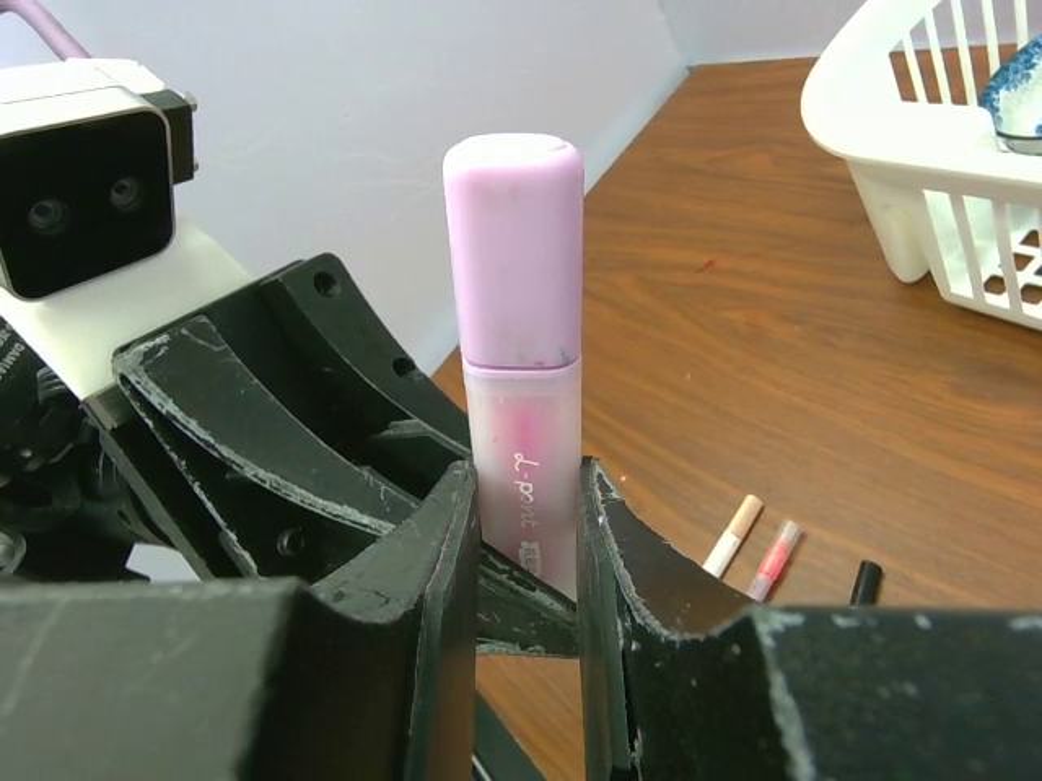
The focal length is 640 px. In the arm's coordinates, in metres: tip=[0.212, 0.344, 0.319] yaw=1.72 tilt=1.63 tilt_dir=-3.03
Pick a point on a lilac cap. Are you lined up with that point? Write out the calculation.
Lilac cap: at (515, 187)
Going straight down, the gripper lands at: (839, 767)
Gap right in the image: about 0.035 m (measured parallel to the ground, though from here the point appears left of the landing spot)
Gap up in the image: about 0.007 m
Image right, in the arm's axes = (cos(yaw), sin(yaw)) = (cos(1.72), sin(1.72)) = (-0.149, 0.989)
Image up, in the arm's axes = (-sin(yaw), cos(yaw)) = (-0.989, -0.149)
Move = gap right * image right + gap up * image up = 0.035 * (-0.149, 0.989) + 0.007 * (-0.989, -0.149) = (-0.012, 0.034) m
Target = tip + move = (0.212, 0.344) + (-0.012, 0.034) = (0.200, 0.378) m
Length of the move = sqrt((-0.012)^2 + 0.034^2) = 0.036 m
Lined up (within 0.02 m)? 0.036 >= 0.02, so no
